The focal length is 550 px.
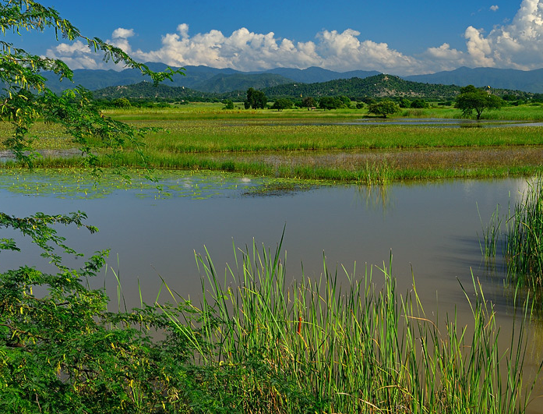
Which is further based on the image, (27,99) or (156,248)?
(156,248)

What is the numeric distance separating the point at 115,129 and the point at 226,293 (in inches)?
83.7

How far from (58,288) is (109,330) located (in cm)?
64

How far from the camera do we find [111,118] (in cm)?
412

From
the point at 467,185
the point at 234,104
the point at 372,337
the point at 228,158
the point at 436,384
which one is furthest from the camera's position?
the point at 234,104

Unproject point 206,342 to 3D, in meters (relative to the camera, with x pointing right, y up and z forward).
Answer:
(-0.47, -0.98, 3.97)

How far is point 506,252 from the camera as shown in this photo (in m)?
8.10

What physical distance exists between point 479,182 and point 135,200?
32.0ft

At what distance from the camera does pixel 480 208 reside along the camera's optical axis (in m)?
12.1

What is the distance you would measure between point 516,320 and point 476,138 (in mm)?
22776

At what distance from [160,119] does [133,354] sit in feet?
137

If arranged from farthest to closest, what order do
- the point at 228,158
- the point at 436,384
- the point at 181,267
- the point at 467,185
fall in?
the point at 228,158
the point at 467,185
the point at 181,267
the point at 436,384

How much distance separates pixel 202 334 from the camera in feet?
13.5

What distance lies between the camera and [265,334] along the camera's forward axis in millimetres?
3968

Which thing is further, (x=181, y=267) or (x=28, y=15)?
(x=181, y=267)

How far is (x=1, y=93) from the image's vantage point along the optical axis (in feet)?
12.5

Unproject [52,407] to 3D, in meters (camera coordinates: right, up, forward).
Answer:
(-1.32, -1.21, 3.35)

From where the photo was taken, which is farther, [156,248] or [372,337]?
[156,248]

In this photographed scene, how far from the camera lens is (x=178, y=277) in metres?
7.54

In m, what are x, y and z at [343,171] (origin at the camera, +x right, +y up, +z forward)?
(2.25, 1.08, 16.86)

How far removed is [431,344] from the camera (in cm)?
509

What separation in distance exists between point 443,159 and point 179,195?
35.9 feet

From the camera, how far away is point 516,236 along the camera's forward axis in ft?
25.3
